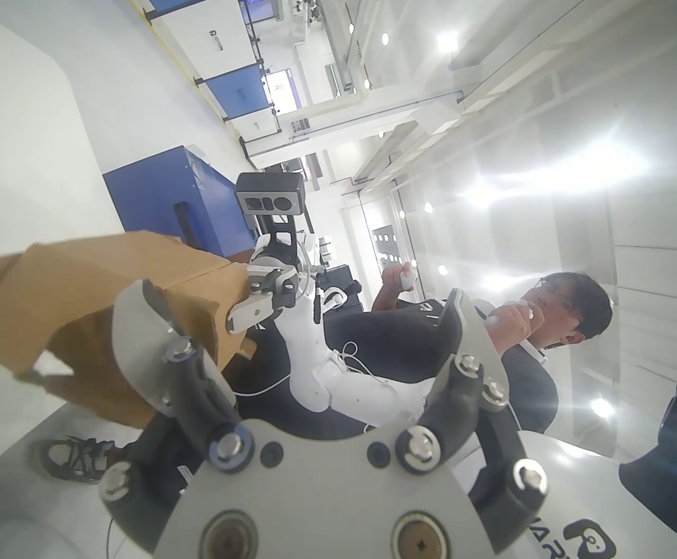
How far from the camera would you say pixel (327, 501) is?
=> 0.05 m
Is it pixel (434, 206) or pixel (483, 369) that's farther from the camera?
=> pixel (434, 206)
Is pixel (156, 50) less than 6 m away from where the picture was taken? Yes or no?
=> yes
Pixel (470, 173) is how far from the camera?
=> 5.59 m
